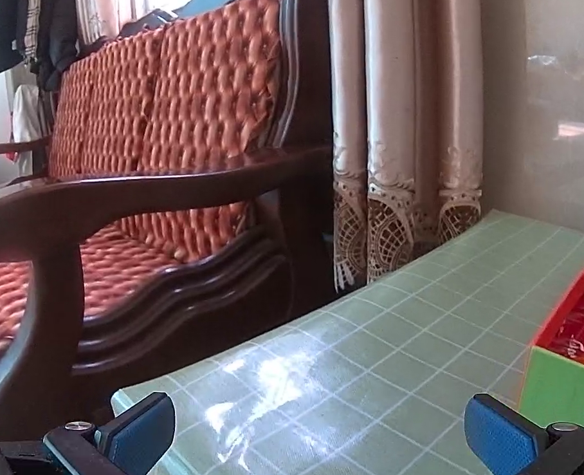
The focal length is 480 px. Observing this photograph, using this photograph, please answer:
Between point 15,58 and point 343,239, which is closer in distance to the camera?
point 343,239

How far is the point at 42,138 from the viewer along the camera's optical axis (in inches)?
75.49

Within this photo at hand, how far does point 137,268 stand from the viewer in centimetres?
89.8

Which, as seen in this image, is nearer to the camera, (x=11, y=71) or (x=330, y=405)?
(x=330, y=405)

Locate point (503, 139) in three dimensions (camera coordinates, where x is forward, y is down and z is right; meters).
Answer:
(0.632, -0.145, 0.299)

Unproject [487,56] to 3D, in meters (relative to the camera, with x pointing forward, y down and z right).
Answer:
(0.612, -0.264, 0.273)

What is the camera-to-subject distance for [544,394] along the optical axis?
0.721ft

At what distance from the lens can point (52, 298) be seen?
0.517 m

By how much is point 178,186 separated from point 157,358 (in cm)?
23.3

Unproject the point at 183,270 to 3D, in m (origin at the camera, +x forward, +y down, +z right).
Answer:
(0.703, 0.047, -0.161)

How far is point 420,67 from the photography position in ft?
1.952

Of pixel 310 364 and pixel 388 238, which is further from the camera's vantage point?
pixel 388 238

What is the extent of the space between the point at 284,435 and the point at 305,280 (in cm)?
52.0

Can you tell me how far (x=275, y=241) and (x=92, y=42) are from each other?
4.559ft

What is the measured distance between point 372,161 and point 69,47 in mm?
1640

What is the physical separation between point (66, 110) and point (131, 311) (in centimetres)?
137.9

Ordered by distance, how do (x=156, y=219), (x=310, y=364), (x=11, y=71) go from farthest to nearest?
(x=11, y=71) → (x=156, y=219) → (x=310, y=364)

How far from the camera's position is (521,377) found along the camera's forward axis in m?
0.285

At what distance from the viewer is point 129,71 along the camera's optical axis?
3.874 ft

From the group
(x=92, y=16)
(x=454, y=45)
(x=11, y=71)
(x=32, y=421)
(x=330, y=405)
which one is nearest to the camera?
(x=330, y=405)

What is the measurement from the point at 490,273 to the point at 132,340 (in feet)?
1.499

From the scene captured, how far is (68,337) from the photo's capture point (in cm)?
53.7

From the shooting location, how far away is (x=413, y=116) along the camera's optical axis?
1.990 feet
